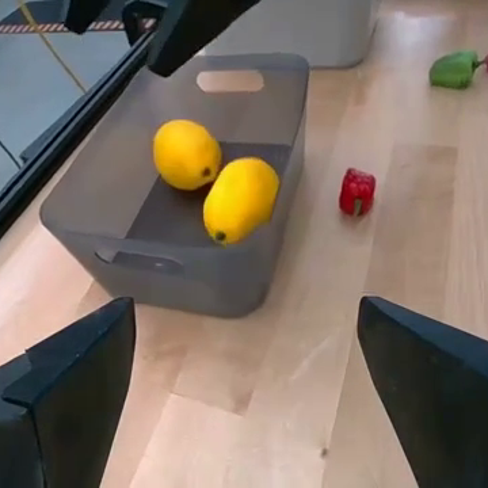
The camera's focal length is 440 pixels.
what correction lines the end effector up with the yellow lemon located at (187,155)? horizontal and vertical 27 millimetres left, 8 millimetres up
pointing line of jaws within 40 millimetres of the red pepper located at (359,182)
(Y/N) N
how far away is the red pepper located at (359,182) from the camera in this shot 306 millimetres
